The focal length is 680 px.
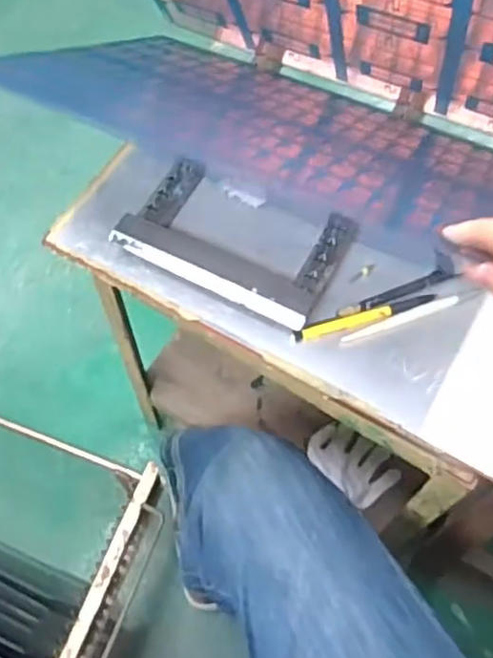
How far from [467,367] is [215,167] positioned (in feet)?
1.007

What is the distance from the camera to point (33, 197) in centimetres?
126.6

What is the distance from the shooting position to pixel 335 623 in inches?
20.64

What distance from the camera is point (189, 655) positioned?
94.1cm

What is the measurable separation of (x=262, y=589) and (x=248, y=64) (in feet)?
1.733

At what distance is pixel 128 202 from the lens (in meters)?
0.680

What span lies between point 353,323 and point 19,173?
35.94 inches

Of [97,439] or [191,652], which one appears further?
[97,439]

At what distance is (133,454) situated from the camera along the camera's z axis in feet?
3.507

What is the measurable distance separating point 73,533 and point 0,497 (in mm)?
132

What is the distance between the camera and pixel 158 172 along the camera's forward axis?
69.9 centimetres

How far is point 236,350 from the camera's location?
62.3 cm

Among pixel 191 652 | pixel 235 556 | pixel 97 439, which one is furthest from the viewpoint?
pixel 97 439

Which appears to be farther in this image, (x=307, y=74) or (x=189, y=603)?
(x=189, y=603)

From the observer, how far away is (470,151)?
650mm

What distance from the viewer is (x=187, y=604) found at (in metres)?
0.958

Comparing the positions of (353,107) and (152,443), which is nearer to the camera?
(353,107)

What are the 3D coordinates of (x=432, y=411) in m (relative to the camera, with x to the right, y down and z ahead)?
(0.156, 0.068, 0.592)

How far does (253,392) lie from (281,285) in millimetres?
369

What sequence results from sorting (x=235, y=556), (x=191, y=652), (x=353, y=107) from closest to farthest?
(x=235, y=556), (x=353, y=107), (x=191, y=652)

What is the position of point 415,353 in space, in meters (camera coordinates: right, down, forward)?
(0.147, 0.021, 0.609)

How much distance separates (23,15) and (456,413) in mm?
1408

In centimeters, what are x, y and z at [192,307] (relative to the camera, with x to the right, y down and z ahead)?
(-5.0, -2.0, 63.0)
